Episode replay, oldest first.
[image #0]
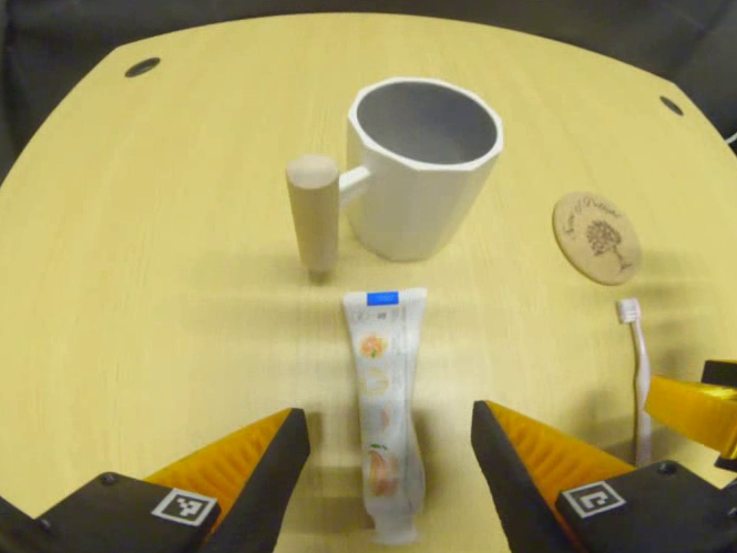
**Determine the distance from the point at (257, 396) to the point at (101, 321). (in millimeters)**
131

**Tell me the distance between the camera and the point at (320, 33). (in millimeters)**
367

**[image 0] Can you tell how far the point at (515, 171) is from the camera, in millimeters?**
268

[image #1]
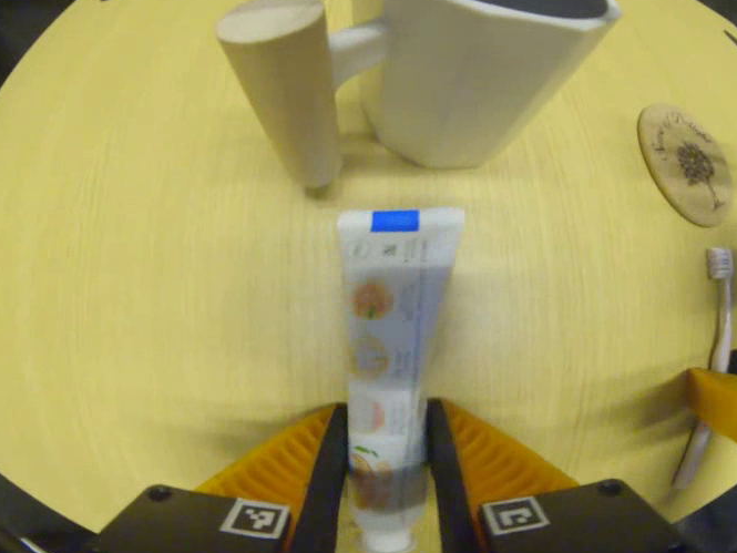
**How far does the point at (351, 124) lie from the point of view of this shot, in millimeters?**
165

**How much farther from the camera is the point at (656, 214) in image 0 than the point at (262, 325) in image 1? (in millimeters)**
103

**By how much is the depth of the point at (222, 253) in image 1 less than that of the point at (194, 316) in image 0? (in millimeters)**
41

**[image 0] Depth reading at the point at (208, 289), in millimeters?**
211

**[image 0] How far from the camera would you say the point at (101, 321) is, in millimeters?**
196

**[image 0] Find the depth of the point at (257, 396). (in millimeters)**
186

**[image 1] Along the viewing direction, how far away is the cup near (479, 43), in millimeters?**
65

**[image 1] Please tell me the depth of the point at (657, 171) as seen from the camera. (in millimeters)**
159

